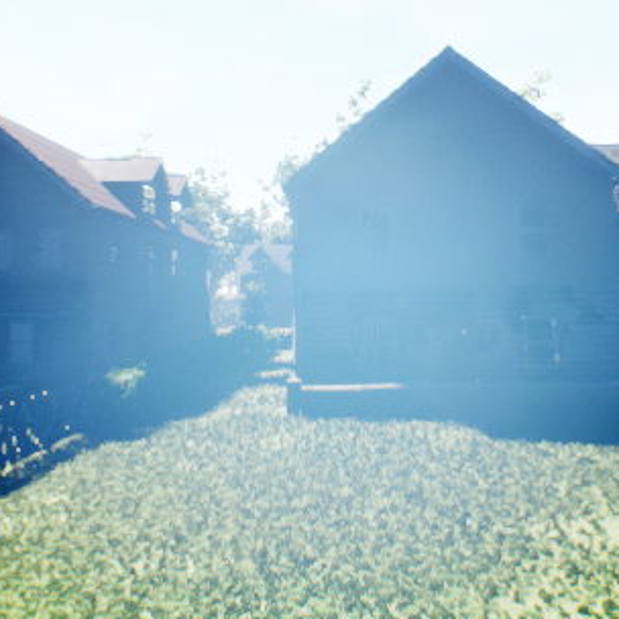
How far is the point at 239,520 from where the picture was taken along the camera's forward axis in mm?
10479

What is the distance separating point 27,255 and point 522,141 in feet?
62.1

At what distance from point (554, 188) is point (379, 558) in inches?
606

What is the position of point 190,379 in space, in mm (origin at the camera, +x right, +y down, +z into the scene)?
(-4487, 2448, 25606)

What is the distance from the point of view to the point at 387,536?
9625mm

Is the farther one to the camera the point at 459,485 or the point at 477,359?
the point at 477,359

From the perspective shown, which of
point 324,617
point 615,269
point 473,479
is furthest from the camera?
point 615,269

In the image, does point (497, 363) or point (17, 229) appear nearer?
point (497, 363)

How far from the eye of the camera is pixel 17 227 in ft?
83.8

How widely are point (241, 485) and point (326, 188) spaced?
1153 cm

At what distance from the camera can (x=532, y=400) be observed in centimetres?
1834

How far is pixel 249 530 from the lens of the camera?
9.97 metres

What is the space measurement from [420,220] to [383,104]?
13.0 ft

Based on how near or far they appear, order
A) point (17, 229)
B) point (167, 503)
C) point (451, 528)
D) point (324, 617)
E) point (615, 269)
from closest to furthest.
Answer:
point (324, 617), point (451, 528), point (167, 503), point (615, 269), point (17, 229)

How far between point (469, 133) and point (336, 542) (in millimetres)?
15161

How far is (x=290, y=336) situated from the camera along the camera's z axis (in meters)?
55.9

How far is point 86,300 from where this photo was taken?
25385 millimetres

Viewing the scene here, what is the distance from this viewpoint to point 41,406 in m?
15.1

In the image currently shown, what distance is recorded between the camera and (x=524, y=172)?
67.8 feet

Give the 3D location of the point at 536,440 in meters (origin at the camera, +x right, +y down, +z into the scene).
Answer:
(5.23, 2.87, 15.68)

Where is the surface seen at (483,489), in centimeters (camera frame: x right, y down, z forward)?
(294, 291, 1166)

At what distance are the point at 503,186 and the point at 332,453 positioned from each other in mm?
10935

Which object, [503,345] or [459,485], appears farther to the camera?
[503,345]
